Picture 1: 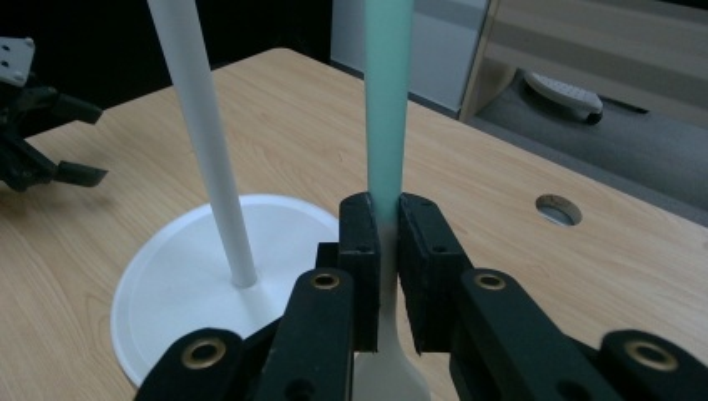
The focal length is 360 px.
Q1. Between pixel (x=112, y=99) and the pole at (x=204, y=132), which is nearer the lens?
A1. pole at (x=204, y=132)

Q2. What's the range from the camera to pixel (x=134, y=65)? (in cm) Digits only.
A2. 143.4

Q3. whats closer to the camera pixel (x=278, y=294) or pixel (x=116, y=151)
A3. pixel (x=278, y=294)

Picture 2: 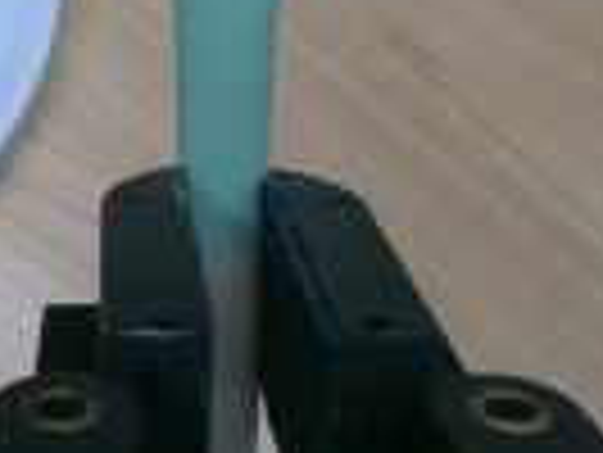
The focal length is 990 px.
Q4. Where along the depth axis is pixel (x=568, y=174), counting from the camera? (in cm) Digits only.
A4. 29.6

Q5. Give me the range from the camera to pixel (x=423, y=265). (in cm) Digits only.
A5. 27.2

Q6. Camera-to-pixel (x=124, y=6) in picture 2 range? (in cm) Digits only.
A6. 28.3

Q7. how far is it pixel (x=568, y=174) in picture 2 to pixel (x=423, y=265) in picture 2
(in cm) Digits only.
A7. 5.5

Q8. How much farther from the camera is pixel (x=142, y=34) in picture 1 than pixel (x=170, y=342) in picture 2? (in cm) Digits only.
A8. 132.4

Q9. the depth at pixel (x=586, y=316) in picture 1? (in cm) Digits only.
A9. 31.2

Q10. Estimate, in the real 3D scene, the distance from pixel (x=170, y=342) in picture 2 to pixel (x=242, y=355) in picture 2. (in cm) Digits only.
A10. 4.3

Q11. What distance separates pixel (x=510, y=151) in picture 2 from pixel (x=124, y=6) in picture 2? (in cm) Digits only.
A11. 11.8

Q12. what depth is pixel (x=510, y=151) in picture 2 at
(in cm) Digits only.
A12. 29.4

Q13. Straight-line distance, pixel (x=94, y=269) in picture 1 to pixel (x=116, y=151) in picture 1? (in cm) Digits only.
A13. 18.2

